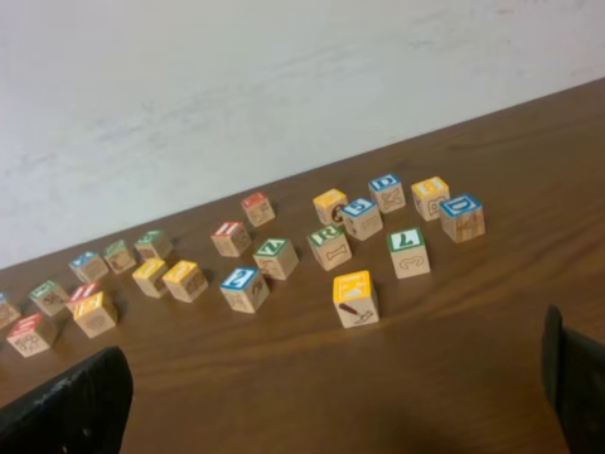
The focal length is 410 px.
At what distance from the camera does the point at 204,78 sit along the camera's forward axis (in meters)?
0.56

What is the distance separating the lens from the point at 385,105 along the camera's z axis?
0.58 m

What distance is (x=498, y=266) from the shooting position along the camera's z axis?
33.3cm

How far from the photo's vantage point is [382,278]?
370 mm

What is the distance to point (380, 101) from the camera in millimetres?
580

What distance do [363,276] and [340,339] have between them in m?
0.05

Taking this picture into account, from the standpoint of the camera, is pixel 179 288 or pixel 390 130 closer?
pixel 179 288

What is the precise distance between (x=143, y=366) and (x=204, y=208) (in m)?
0.30

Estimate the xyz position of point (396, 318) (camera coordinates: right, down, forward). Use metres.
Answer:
(0.076, 0.073, 0.324)

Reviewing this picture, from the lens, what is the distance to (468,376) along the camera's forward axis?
0.26m

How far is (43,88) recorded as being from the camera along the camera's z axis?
1.838ft

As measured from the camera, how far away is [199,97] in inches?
22.46

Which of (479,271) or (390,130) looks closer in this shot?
(479,271)

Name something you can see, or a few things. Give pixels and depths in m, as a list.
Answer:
- yellow picture cube [354,296]: 0.318 m

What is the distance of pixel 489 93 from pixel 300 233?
13.91 inches

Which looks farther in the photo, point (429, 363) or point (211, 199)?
point (211, 199)

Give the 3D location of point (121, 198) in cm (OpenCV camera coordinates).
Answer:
(-27.8, -4.4, 64.4)

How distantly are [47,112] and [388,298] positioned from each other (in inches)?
20.82
